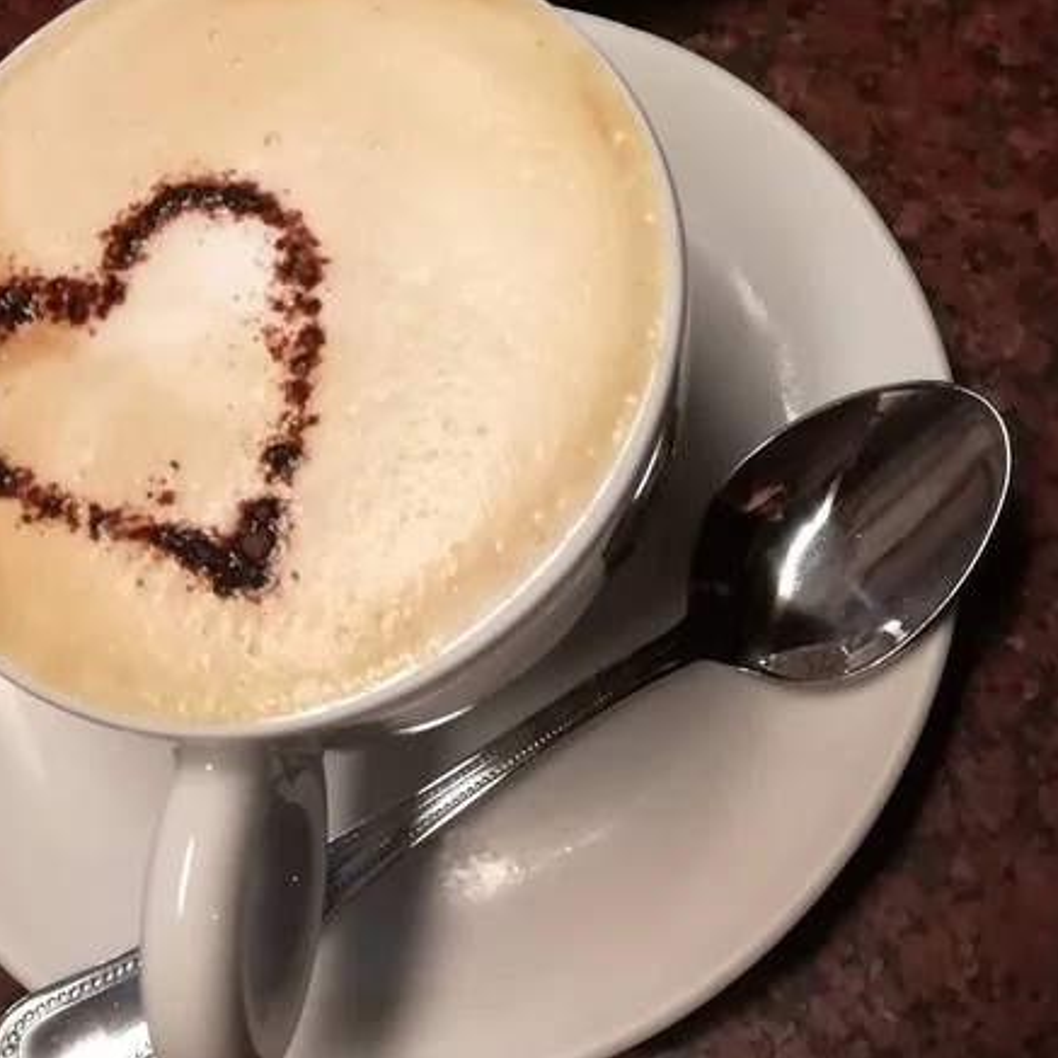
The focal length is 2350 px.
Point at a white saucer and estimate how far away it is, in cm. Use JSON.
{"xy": [575, 831], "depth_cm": 28.7}
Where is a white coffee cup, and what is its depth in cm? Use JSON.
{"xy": [272, 766], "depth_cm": 24.8}
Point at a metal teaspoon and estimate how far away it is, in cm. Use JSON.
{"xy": [754, 608], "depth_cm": 29.1}
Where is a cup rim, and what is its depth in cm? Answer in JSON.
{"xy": [483, 625], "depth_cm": 24.6}
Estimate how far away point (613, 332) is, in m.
0.252
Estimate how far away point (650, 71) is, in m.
0.312
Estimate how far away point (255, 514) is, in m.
0.254
